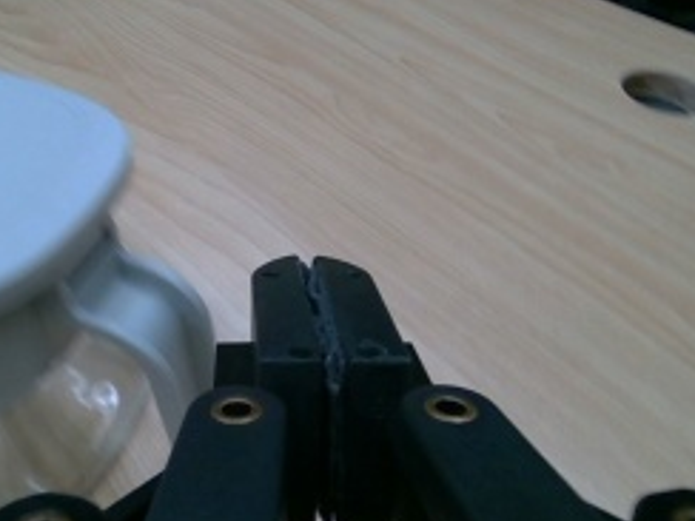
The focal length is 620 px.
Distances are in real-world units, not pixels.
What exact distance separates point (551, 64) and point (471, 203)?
15.6 cm

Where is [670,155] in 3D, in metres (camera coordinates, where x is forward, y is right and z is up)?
(0.360, 0.171, 0.057)

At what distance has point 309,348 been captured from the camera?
0.083 meters

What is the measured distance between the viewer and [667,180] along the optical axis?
344mm

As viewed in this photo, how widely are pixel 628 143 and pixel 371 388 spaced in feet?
1.080

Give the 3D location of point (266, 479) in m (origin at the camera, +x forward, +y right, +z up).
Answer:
(0.059, -0.008, -0.021)

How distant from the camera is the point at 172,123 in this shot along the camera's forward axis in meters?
0.333

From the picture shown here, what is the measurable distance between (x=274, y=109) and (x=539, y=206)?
5.94 inches

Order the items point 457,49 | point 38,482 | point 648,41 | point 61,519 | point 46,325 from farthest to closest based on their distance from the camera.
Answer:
point 648,41 → point 457,49 → point 38,482 → point 46,325 → point 61,519

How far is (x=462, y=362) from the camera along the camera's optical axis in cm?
24.9

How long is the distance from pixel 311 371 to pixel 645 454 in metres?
0.194

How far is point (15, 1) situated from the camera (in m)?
0.411

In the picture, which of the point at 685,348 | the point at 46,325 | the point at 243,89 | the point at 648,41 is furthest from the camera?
the point at 648,41

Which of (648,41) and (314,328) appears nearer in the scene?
(314,328)

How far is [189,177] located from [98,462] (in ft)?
0.499

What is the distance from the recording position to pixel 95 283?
0.134 m

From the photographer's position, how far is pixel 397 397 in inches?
3.17

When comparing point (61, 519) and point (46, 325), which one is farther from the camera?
point (46, 325)

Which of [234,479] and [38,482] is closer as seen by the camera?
[234,479]

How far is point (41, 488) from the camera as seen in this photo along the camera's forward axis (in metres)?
0.192

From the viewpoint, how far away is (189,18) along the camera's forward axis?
41.6 cm

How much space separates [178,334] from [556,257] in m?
0.200

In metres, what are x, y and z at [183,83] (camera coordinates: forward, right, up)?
(0.362, -0.099, 0.106)
